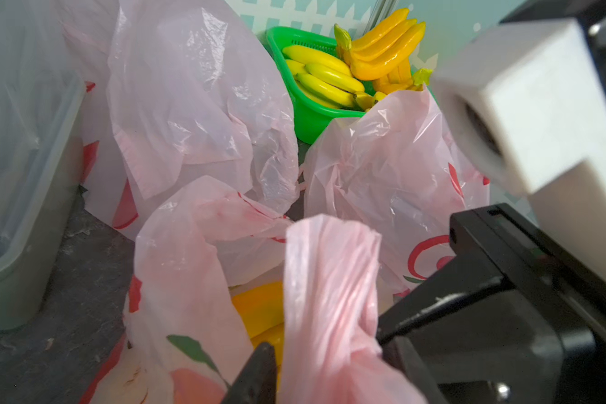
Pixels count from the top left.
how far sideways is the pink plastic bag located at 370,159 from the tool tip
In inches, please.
From here, 1.9 in to the right.

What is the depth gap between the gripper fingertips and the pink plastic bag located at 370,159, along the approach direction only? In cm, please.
About 28.5 cm along the axis.

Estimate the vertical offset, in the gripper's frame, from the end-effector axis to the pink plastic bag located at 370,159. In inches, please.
Go 1.3 in down.

